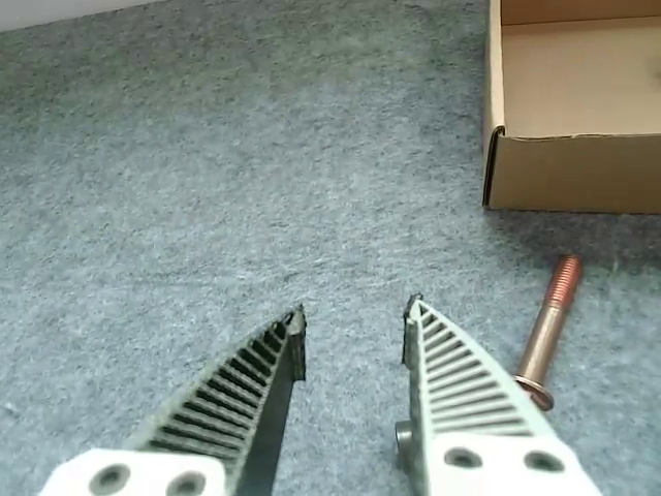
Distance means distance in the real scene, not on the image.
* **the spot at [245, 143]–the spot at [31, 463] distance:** 20.0 centimeters
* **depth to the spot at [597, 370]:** 17.8 centimeters
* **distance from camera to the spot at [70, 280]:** 25.9 centimeters
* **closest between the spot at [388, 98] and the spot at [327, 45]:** The spot at [388, 98]
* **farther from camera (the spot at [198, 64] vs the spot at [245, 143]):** The spot at [198, 64]
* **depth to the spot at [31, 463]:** 20.3 centimeters
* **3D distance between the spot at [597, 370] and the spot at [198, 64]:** 32.7 centimeters
